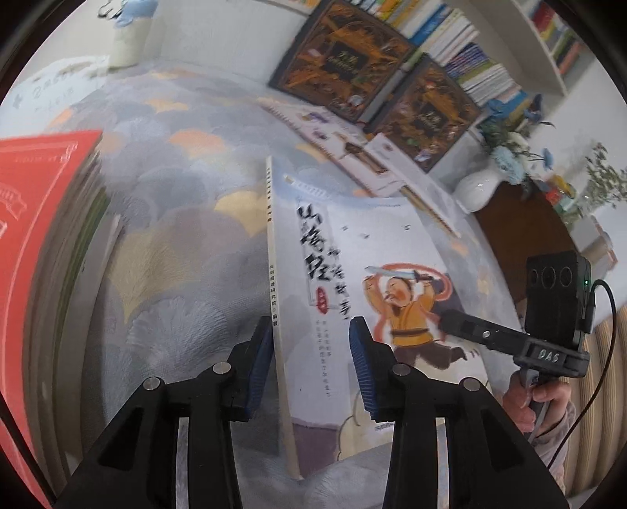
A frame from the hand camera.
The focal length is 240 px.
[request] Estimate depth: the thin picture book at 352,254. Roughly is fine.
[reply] 0.19 meters
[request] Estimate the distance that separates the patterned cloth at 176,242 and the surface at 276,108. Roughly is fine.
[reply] 0.28 meters
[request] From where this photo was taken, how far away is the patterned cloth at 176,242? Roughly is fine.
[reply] 0.13 meters
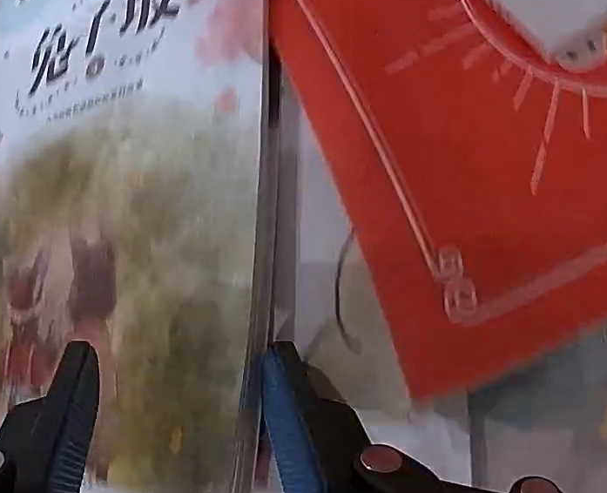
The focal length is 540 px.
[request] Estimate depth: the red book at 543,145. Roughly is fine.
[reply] 0.11 meters
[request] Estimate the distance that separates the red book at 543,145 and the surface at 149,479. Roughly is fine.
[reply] 0.13 meters
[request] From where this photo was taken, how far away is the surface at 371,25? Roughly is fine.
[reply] 0.13 meters
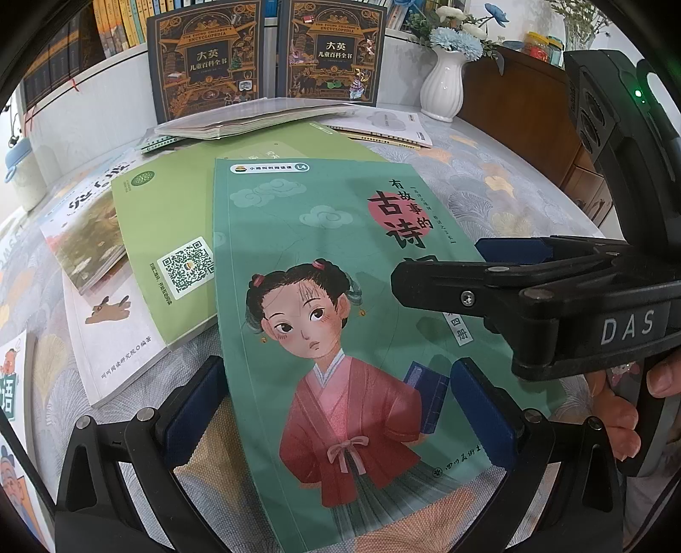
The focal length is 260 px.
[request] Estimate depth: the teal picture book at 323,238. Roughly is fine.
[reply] 0.14 meters
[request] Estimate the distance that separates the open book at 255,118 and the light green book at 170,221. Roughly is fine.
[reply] 0.13 meters
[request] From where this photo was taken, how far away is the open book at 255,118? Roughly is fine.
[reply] 0.19 meters
